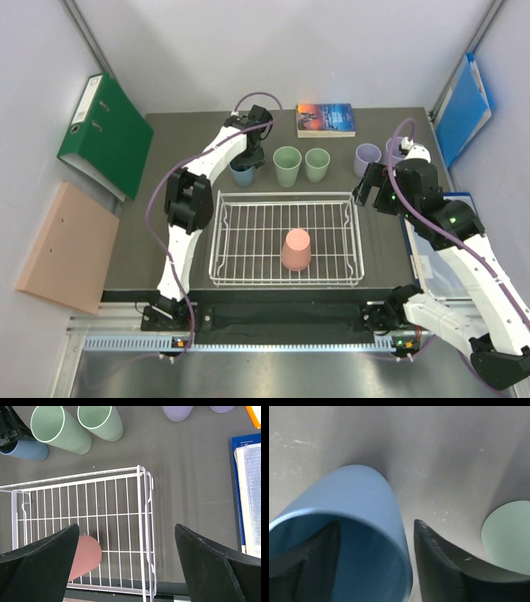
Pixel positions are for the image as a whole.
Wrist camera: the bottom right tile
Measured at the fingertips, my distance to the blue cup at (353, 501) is 48 millimetres.
